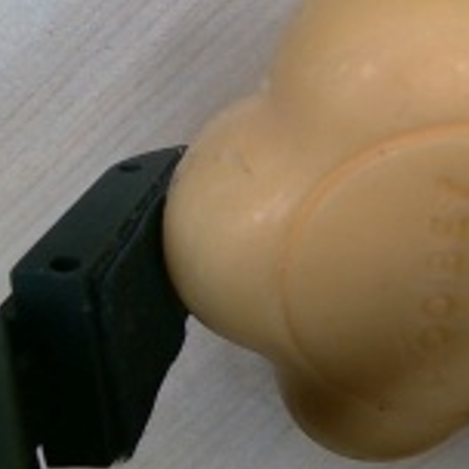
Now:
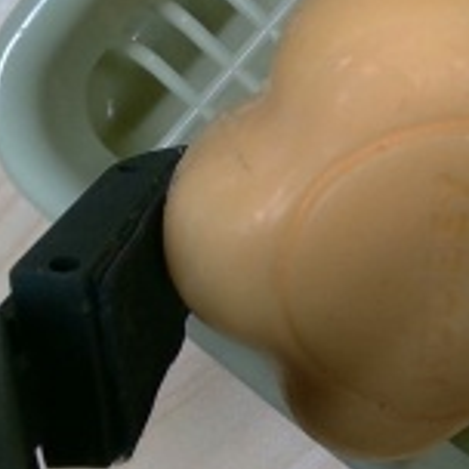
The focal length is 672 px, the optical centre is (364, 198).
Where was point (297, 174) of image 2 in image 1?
moved
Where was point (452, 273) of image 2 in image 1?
moved
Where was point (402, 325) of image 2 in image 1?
moved
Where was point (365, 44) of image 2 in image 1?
moved
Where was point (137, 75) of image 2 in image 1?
out of view
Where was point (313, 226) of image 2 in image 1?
moved
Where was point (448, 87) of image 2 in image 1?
moved
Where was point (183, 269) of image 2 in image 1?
on the gripper
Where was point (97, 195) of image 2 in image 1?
on the gripper
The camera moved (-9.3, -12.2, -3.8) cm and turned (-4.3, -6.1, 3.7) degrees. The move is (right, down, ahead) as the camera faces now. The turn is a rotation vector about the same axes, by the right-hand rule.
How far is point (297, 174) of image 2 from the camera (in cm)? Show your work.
Match in image 1: it moved, so can't triangulate
Estimated depth ≈ 7.2 cm
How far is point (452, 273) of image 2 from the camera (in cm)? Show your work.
Match in image 1: it moved, so can't triangulate
Estimated depth ≈ 7.4 cm
